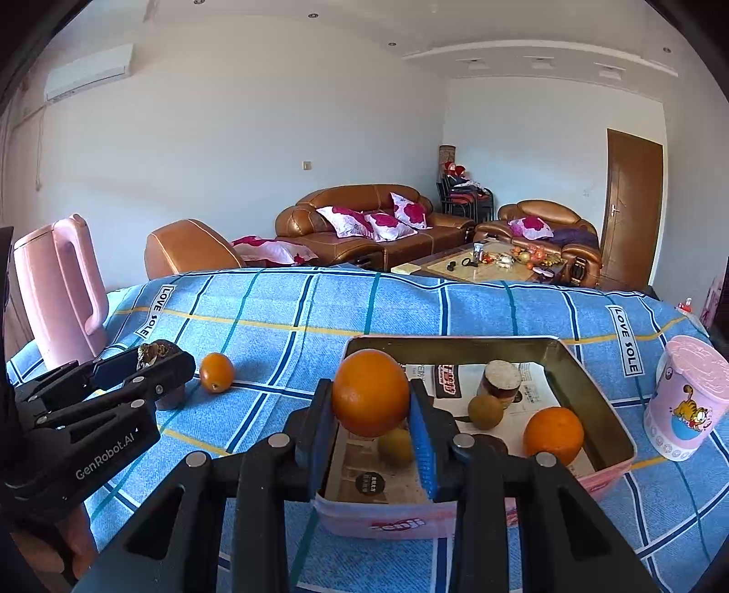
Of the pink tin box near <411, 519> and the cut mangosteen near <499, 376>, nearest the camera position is the pink tin box.
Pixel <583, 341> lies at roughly 9.4 inches from the camera.
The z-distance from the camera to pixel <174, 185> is 63.8 inches.
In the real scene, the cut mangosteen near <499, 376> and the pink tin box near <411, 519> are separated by 5.4 inches, point to point.
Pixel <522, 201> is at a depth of 120.9 inches.
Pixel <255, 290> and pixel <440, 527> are 12.3 inches apart.
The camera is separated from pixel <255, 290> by 12.9 inches.
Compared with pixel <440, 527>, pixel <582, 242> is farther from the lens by 88.4 inches.
